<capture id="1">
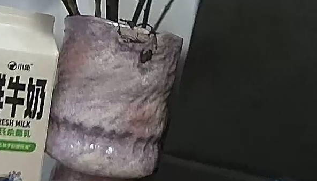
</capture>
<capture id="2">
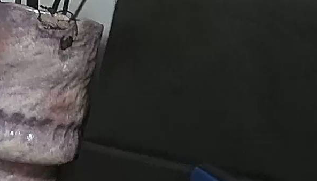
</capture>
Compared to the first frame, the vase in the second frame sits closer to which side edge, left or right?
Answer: left
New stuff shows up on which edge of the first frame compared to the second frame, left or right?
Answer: left
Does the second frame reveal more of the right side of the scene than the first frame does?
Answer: yes
